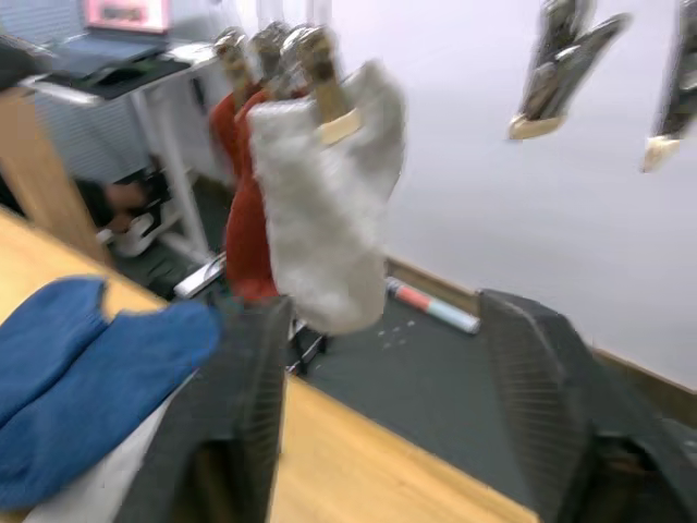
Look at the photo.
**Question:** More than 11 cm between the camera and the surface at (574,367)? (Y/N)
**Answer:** N

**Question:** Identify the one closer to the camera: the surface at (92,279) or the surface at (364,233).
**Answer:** the surface at (364,233)

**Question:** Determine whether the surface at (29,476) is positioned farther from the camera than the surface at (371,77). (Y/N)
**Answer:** Y

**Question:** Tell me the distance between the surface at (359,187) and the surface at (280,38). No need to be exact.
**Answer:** 8 cm

